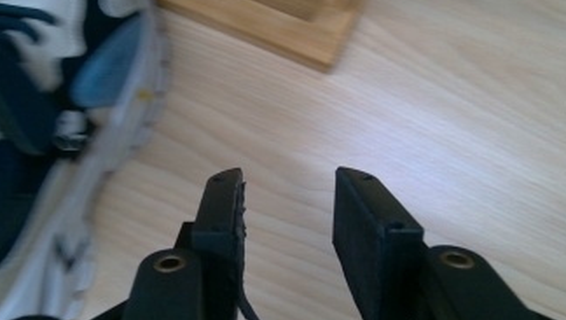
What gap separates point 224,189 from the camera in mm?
93

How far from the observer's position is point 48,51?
5.81 inches

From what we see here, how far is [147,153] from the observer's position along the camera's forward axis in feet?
0.65

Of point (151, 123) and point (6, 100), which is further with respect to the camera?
point (151, 123)

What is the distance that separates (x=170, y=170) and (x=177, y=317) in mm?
147

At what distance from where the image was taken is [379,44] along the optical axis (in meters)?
0.22

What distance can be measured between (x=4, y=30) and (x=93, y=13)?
38 mm

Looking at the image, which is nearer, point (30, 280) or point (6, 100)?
point (6, 100)

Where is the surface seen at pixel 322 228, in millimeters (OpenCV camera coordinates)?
(19, 33, 187)

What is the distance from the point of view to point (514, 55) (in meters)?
0.22

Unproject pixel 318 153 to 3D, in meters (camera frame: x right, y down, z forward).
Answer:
(0.018, -0.003, 0.199)

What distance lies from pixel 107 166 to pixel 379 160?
0.449ft

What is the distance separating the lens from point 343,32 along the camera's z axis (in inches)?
8.32

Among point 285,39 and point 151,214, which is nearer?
point 151,214

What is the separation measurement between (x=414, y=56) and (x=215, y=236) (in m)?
0.18

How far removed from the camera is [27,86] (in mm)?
126

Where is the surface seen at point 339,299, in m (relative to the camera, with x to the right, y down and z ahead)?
(0.026, 0.065, 0.176)

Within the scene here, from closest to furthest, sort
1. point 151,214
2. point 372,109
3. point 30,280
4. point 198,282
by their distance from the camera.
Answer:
1. point 198,282
2. point 30,280
3. point 151,214
4. point 372,109

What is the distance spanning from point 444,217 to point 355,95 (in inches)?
3.05

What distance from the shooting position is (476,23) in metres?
0.23

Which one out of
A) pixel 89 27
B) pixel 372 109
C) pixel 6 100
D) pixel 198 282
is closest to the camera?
pixel 198 282

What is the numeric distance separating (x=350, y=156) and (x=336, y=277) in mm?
61

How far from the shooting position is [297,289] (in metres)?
0.18
